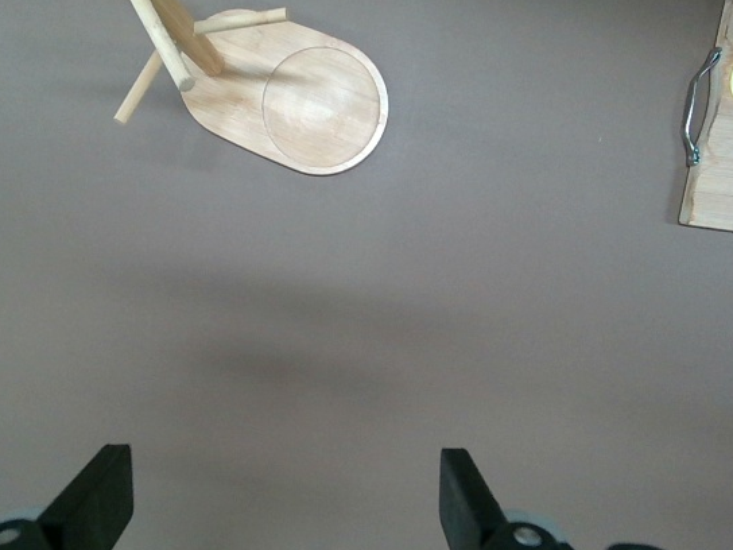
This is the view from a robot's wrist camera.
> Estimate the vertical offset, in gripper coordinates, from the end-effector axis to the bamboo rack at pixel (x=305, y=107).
184 mm up
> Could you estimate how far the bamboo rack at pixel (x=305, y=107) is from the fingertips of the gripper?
427 mm
